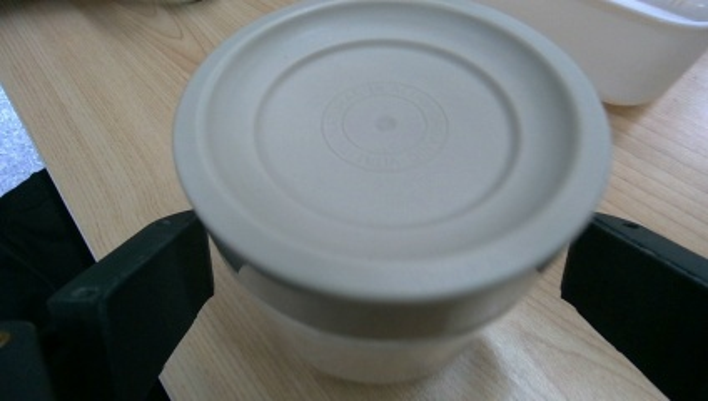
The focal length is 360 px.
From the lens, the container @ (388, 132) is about 77 millimeters away.
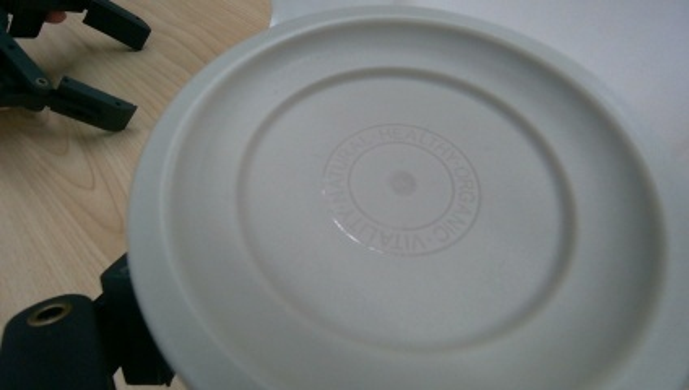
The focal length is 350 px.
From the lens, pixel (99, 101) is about 208 millimeters away.
